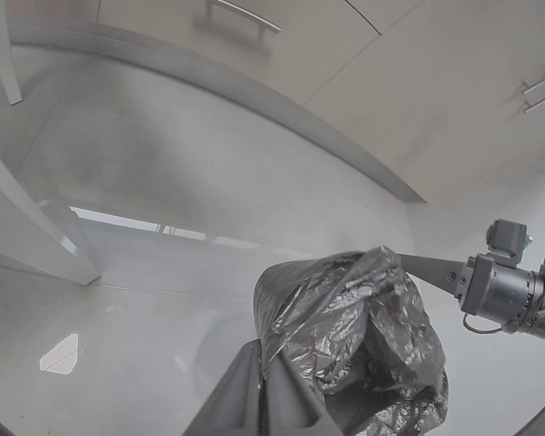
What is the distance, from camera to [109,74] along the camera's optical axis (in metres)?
0.327

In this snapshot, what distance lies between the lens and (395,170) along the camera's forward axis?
2.330 ft

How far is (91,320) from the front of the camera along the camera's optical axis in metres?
0.203

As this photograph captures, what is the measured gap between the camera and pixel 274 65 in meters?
0.388

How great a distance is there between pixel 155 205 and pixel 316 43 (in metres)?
0.418

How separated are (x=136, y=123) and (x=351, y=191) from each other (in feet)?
2.082

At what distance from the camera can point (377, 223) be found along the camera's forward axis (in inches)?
29.08

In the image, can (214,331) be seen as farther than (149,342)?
Yes

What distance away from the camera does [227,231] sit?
37.6cm

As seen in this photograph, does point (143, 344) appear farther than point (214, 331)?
No

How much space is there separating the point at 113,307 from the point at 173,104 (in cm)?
40.1

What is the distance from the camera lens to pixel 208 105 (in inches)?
17.88

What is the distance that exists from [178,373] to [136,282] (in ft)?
0.476

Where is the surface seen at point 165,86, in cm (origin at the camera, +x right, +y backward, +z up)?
(-23.1, -40.2, 29.8)

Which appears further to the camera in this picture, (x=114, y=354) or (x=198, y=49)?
(x=198, y=49)

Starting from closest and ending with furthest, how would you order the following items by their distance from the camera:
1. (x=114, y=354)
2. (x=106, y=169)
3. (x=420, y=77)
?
(x=114, y=354)
(x=106, y=169)
(x=420, y=77)

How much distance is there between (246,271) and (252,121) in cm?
37.5

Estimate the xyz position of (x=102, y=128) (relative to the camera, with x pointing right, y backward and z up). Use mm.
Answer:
(-293, -293, 164)

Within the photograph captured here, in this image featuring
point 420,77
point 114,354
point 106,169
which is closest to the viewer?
point 114,354

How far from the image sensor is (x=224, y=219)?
38.0 cm

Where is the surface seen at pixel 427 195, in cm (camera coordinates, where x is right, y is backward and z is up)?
(68.9, -83.3, 11.1)

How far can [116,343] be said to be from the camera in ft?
0.689

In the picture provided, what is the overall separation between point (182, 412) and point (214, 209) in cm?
33.6
